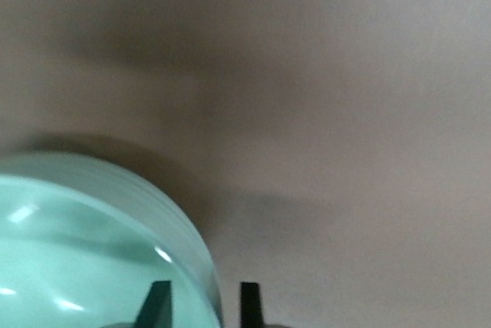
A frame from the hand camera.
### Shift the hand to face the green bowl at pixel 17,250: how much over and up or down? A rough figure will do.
0.09 m to the left, 0.01 m up.

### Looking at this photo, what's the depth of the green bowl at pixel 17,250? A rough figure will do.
0.19 m.

